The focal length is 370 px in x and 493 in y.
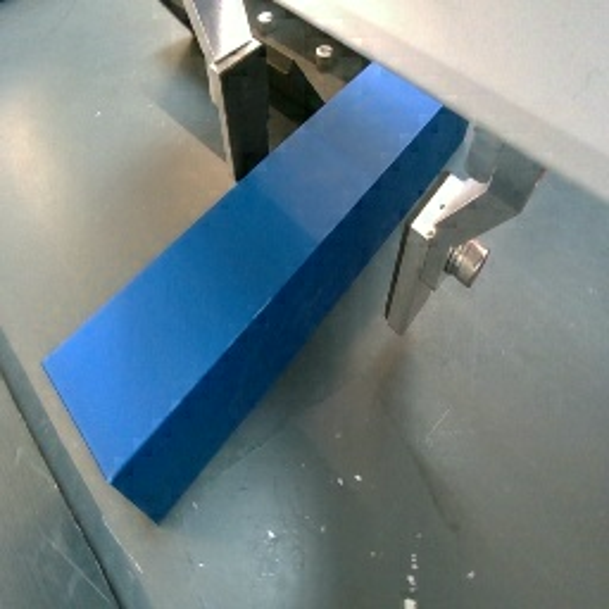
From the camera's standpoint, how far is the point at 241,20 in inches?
5.84

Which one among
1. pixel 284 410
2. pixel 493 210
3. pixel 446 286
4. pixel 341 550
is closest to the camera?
pixel 493 210

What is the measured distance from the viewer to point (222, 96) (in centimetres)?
14.9

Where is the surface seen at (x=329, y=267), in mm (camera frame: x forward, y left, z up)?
(135, -12, 10)

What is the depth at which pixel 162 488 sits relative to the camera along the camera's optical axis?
11.1 centimetres

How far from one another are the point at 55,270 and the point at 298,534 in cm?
13.8

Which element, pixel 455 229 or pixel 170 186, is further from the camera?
pixel 170 186

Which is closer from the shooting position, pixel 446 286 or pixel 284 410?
pixel 284 410

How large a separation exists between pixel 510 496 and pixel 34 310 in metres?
0.192

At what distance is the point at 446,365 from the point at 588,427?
1.96 inches

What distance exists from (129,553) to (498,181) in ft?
0.431

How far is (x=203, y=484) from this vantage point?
12.4cm

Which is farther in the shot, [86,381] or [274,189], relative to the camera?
[274,189]

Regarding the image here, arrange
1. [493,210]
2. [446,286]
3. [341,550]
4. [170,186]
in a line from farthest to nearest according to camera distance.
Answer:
[170,186]
[446,286]
[341,550]
[493,210]

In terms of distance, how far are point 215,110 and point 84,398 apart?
0.520 ft

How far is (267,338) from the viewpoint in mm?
122

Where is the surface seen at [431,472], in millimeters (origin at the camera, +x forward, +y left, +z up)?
(124, -45, -42)

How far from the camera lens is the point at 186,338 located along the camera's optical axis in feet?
0.352

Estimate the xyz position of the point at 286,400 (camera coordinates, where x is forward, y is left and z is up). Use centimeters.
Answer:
(13.7, 0.4, -2.7)

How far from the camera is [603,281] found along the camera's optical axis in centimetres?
15.7

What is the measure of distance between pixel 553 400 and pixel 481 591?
0.059 meters

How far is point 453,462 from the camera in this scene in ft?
0.411

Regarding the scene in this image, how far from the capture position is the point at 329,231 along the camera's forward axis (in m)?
0.124
